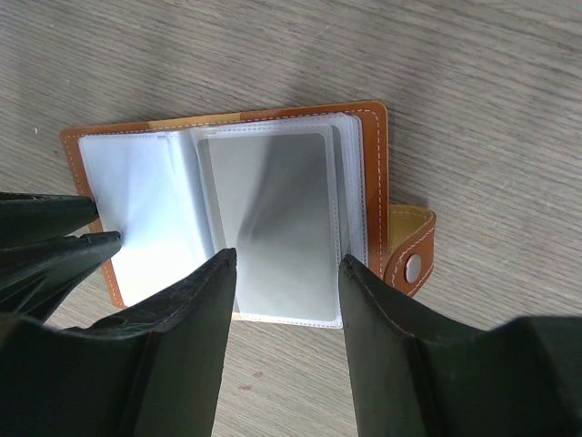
At what distance from the camera does the spot at pixel (419, 306) appear? Reply in plain English.
Maybe 9.0 centimetres.
How far does the camera sit from the grey credit card at pixel (273, 218)? Reply in plain English.
About 15.1 centimetres from the camera.
what's the real distance the grey credit card at pixel (273, 218) to the spot at pixel (369, 238)
Reply in plain English.
Roughly 4.1 centimetres.
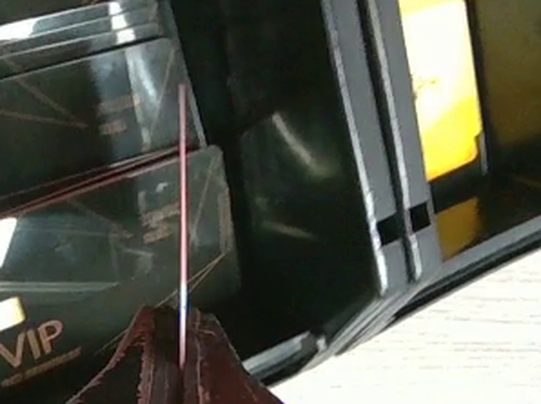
At what distance from the camera does the thin card at pixel (184, 187) appear? Reply in plain English.
Maybe 21.8 centimetres.
How far does the camera sit from the glossy black cards at pixel (20, 115)? Reply in plain English.
About 19.1 centimetres from the camera.
what's the real distance the thin card at pixel (184, 187) to the spot at pixel (485, 330)
Reply in plain English.
Roughly 16.9 centimetres.
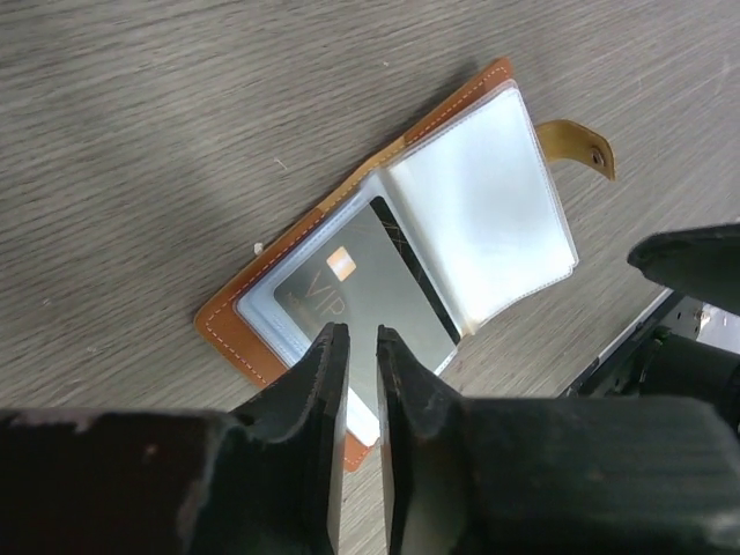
At what distance from the camera does the grey card marked VIP at pixel (368, 272) appear? Reply in plain English.
Maybe 17.0 centimetres.
How far does the camera sit from the spot at pixel (436, 394)? Reply in plain English.
About 8.6 centimetres from the camera.
what's the real distance the grey card marked VIP at pixel (368, 272) to the spot at pixel (23, 226)
Reply in plain English.
Roughly 10.4 centimetres.
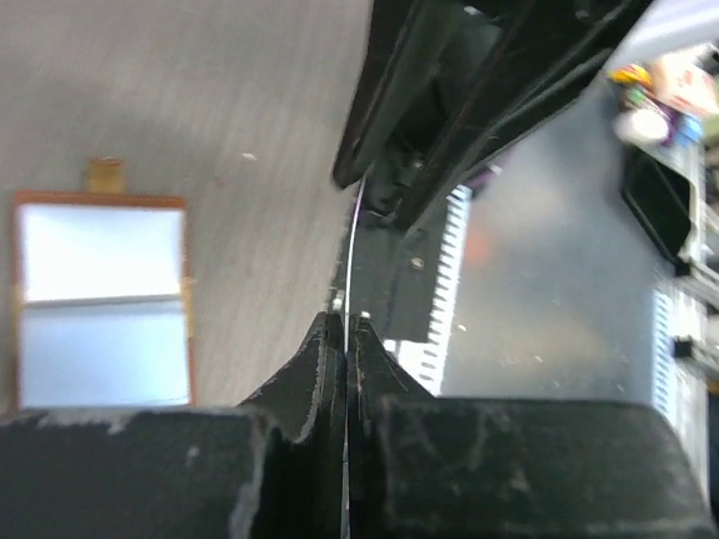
At what distance from the camera does the spot at pixel (61, 293) appear? Reply in plain English.
Maybe 29.9 centimetres.
How far does the camera sit from the spot at pixel (39, 198)? Reply in plain English.
About 30.5 centimetres from the camera.
what's the real distance the spot at pixel (61, 293) to the spot at pixel (432, 283)
Reply in plain English.
Roughly 30.2 centimetres.
